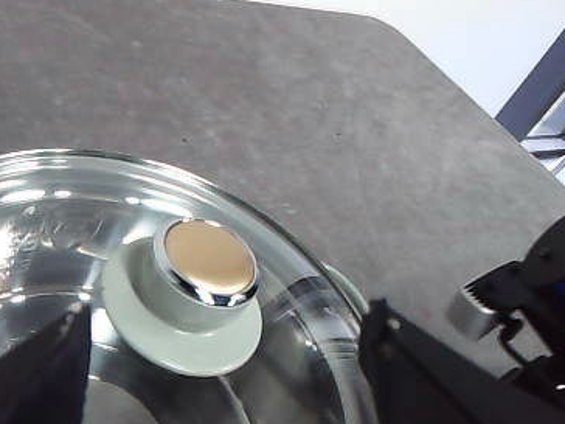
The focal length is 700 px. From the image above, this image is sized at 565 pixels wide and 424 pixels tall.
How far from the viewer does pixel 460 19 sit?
1.275 meters

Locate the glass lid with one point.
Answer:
[117,325]

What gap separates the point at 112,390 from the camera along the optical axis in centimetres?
41.1

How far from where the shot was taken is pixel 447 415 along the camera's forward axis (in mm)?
97

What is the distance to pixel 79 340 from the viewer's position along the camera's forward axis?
0.117 metres

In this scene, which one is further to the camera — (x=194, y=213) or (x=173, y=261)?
(x=194, y=213)

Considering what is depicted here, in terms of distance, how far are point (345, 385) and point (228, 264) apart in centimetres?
11.8

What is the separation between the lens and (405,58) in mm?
1099

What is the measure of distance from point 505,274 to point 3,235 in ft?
0.847

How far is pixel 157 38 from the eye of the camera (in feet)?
2.565

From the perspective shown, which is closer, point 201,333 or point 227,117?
point 201,333

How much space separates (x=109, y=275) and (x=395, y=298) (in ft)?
1.340

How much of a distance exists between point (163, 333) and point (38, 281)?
0.318ft

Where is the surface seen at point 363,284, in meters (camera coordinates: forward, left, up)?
(0.638, -0.072, -0.065)

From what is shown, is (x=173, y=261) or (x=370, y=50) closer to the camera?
(x=173, y=261)

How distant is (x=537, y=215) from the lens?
2.962 ft

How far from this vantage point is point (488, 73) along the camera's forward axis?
57.80 inches

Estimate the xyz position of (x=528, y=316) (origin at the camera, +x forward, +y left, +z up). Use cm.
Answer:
(36.7, -12.2, -5.2)
